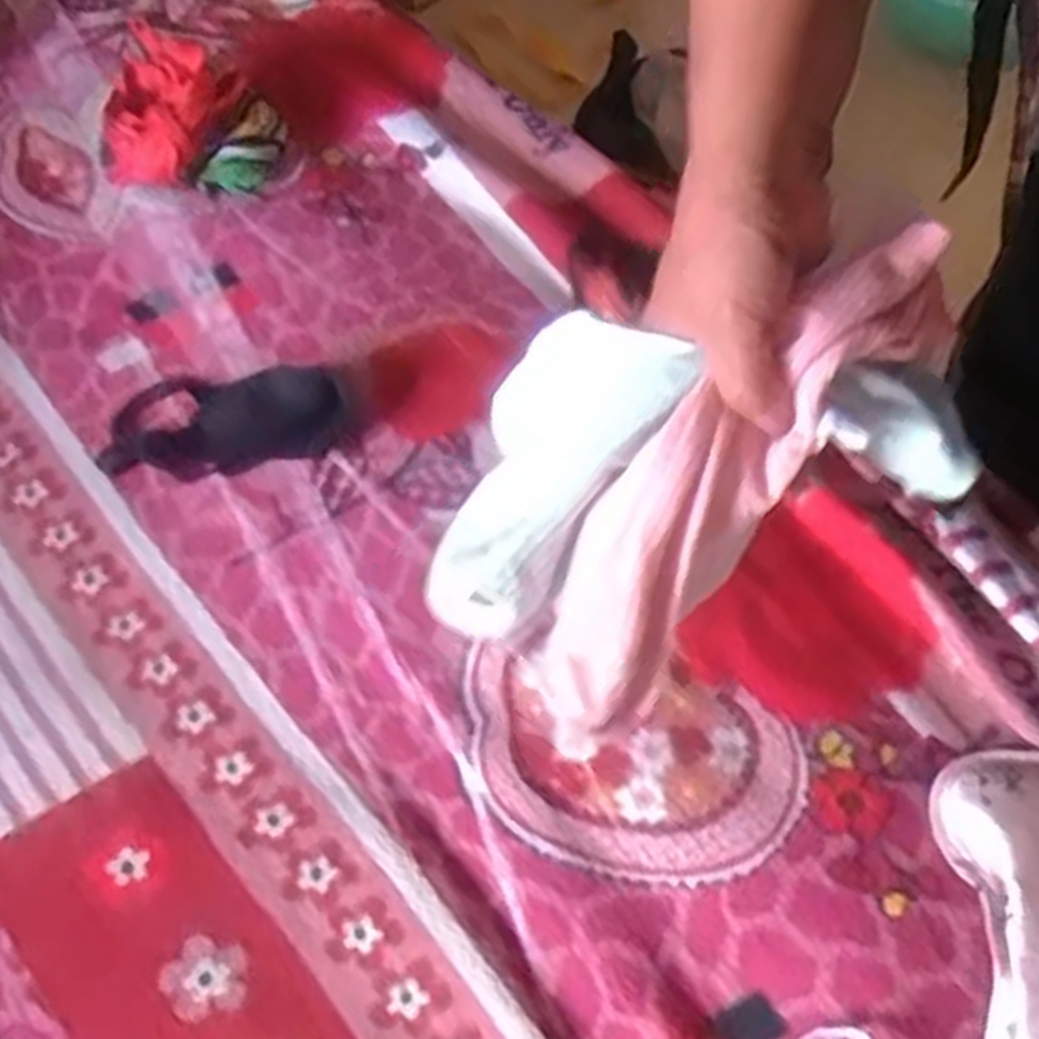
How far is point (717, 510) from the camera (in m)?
0.417
